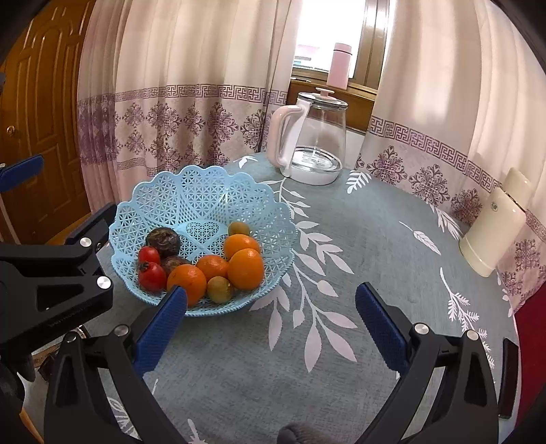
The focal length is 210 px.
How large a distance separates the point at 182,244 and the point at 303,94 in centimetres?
37.8

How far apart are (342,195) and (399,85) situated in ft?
1.145

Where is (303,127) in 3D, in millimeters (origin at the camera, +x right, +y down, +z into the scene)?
(65, -198, 393)

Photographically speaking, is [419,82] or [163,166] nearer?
[419,82]

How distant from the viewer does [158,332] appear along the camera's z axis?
0.242 feet

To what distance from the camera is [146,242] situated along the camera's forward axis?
0.714 ft

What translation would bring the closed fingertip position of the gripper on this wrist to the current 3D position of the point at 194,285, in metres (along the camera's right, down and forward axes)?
(-0.067, 0.015, 0.039)

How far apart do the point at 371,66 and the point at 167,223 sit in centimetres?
78.1

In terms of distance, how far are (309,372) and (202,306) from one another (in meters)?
0.119

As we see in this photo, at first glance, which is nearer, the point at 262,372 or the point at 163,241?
the point at 262,372

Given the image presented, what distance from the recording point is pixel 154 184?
9.88 inches

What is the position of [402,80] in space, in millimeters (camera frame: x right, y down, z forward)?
(338, -372, 366)

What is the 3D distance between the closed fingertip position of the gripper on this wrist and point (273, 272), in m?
0.086

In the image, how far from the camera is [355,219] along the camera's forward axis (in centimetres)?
35.9

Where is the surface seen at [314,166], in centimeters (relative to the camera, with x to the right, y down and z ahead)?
(9.6, -13.0, 44.5)

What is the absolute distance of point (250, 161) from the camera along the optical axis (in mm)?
477

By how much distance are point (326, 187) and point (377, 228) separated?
0.147 meters

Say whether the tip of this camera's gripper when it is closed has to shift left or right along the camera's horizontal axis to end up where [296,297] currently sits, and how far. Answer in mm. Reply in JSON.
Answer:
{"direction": "right", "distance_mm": 27}

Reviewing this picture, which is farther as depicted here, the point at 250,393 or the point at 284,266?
the point at 284,266

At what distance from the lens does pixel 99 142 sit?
36.17 inches

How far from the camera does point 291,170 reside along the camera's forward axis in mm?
444

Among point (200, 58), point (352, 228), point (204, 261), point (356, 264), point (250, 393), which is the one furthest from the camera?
point (200, 58)

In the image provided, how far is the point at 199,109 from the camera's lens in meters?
0.613

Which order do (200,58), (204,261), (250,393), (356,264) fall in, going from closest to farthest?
(250,393)
(204,261)
(356,264)
(200,58)

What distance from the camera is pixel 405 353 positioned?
0.189 ft

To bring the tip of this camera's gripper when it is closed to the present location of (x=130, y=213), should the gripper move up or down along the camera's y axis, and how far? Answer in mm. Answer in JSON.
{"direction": "up", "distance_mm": 51}

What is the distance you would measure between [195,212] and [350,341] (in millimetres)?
261
